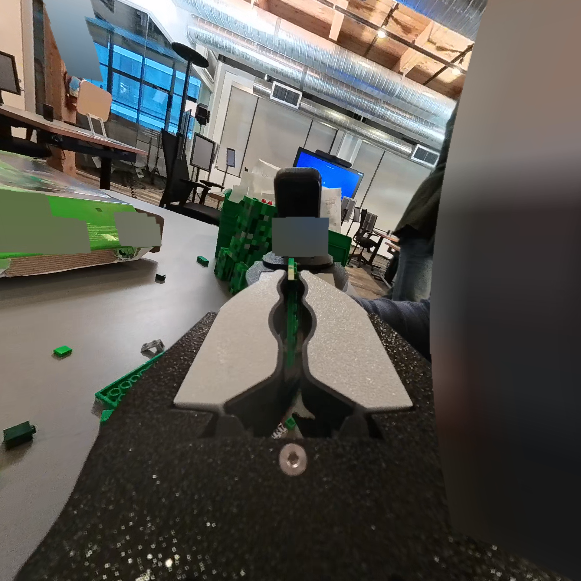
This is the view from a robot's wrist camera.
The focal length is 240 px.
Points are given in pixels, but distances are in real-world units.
Operator: Find the distance between point (x=278, y=12) and point (x=218, y=270). Use a full sentence.
Robot: The real-world distance between point (x=278, y=12) and point (x=218, y=270) is approximately 560.0 cm.
Operator: I'm trying to figure out if point (x=158, y=324) or point (x=108, y=528) is closer to the camera. Which? Use a full sentence.
Robot: Between point (x=108, y=528) and point (x=158, y=324), the nearer to the camera turns out to be point (x=108, y=528).
Operator: Which one is closer up, point (x=452, y=20) or point (x=278, y=12)? Use a full sentence.
Robot: Looking at point (x=452, y=20) and point (x=278, y=12), what sits nearer the lens is point (x=452, y=20).
Operator: Depth estimate for point (x=57, y=175), please. Use a full sentence.
Robot: The depth at point (x=57, y=175) is 36.9 cm.
